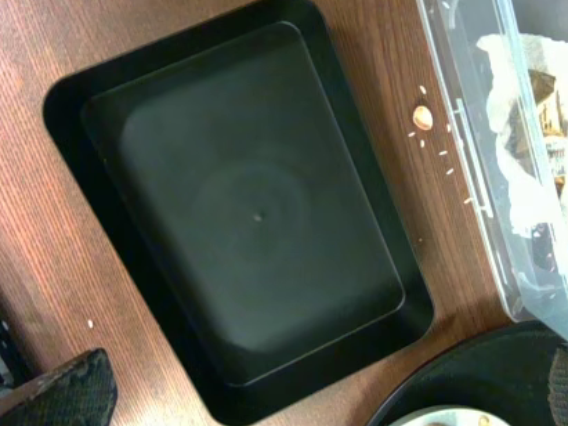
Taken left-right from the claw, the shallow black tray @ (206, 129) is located 9.5 cm to the left.
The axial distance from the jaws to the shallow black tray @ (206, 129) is 25.2 cm.
